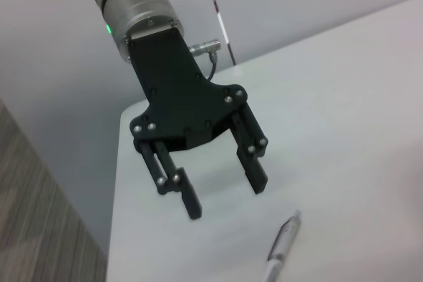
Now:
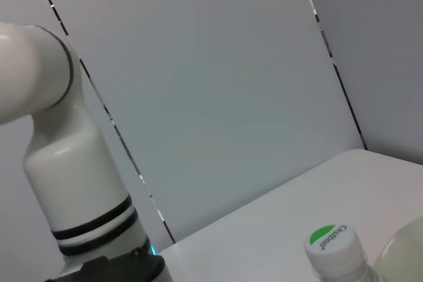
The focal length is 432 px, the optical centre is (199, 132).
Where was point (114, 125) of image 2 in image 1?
out of view
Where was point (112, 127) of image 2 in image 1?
out of view
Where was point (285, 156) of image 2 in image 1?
out of view
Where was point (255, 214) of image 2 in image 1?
[327, 45]
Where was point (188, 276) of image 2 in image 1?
[250, 96]
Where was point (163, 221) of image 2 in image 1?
[226, 41]
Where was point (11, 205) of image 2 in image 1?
[75, 1]
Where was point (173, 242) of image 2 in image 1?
[233, 63]
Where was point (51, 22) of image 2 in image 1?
out of view
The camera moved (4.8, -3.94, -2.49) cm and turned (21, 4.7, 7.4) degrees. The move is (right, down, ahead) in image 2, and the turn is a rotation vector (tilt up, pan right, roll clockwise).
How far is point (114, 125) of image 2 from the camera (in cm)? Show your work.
Same point in image 1: out of view, so can't triangulate
Depth by eye ≈ 74.1 cm
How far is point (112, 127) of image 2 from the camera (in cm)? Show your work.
Same point in image 1: out of view, so can't triangulate
Depth by eye ≈ 74.0 cm
